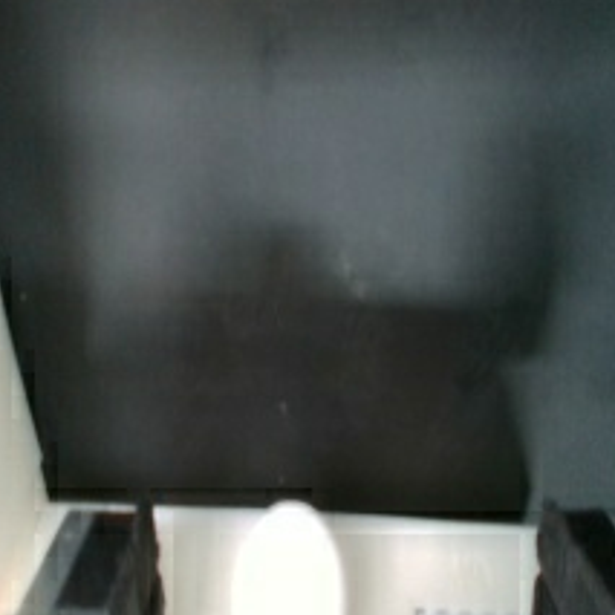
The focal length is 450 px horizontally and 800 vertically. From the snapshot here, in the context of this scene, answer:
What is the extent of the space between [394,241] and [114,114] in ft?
0.166

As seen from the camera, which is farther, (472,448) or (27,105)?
(472,448)

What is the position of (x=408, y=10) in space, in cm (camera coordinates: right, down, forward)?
(1.6, -2.6, 7.1)

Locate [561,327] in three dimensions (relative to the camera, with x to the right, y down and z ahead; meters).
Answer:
(0.050, 0.002, 0.090)

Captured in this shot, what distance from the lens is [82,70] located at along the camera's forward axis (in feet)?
0.247

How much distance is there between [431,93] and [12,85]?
2.74 inches

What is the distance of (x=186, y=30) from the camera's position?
0.073 meters

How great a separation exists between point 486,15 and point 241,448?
6.9cm

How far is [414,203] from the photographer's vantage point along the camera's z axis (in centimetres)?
8.2

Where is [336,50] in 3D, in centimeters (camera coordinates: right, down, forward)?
(0.5, -2.3, 7.3)

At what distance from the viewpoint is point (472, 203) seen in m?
0.082

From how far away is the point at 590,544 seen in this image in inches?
2.85

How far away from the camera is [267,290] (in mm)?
89

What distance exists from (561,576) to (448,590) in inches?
1.04

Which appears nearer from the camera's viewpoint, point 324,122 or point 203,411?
point 324,122

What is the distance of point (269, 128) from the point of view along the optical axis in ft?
0.256

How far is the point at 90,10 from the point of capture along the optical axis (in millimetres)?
72

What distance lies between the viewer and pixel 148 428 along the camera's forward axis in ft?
0.331

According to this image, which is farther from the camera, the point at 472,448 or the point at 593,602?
the point at 472,448

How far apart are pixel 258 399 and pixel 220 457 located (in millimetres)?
13

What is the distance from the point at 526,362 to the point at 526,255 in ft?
0.048
